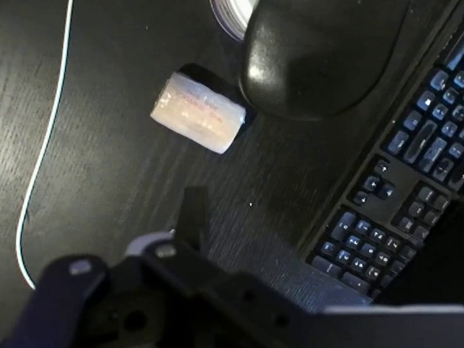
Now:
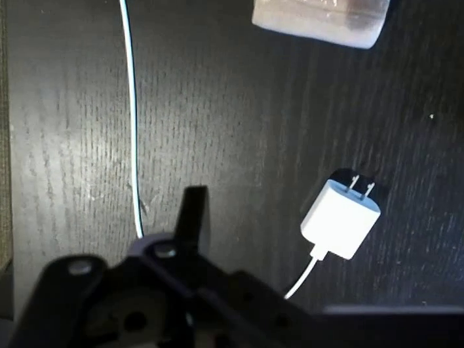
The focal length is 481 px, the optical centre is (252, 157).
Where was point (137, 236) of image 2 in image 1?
[16, 238]
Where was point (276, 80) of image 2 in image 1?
[155, 153]
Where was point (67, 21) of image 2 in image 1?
[14, 68]
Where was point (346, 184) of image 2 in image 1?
hidden
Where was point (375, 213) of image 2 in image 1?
hidden
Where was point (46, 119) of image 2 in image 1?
out of view
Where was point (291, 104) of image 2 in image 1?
[161, 172]
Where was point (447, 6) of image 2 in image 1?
[276, 139]
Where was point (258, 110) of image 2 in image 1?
[137, 169]
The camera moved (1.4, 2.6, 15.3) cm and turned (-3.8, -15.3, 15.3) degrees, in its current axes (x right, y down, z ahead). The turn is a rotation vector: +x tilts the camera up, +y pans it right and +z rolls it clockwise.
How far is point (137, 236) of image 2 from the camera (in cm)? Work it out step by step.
In image 1: (16, 238)
Lens distortion: small
Corrected for the turn = (16, 238) rotated by (3.8, 15.3, -15.3) degrees = (182, 238)
Disparity in x = 182 − 137 = 45 px
Pixels from centre = 182 − 252 = -70 px
Depth = (focal length × move right − pixels from centre × move ahead) ÷ disparity = (481 × 1.4 − (-70) × 15.3) ÷ 45 = (673.4 − (-1071)) ÷ 45 = 1744.4 ÷ 45 = 38.8 cm
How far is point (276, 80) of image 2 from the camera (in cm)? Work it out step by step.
In image 1: (155, 153)
Lens distortion: small
Corrected for the turn = (155, 153) rotated by (3.8, 15.3, -15.3) degrees = (281, 130)
Disparity in y = 130 − 80 = 50 px
Pixels from centre = 130 − 157 = -27 px
Depth = (focal length × move down − pixels from centre × move ahead) ÷ disparity = (481 × 2.6 − (-27) × 15.3) ÷ 50 = (1250.6 − (-413.1)) ÷ 50 = 1663.7 ÷ 50 = 33.3 cm
